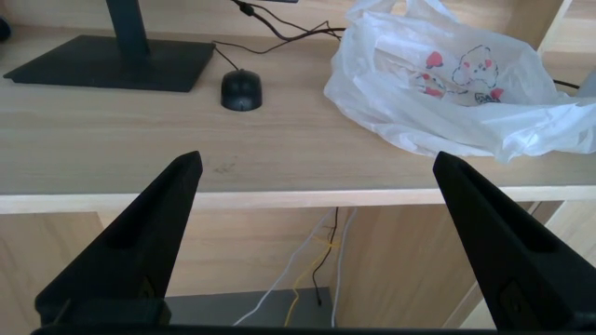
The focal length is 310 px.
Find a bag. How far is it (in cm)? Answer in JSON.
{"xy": [440, 83], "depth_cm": 47.9}
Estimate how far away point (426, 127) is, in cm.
30.1
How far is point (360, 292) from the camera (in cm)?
85.7
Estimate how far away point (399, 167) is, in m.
0.294
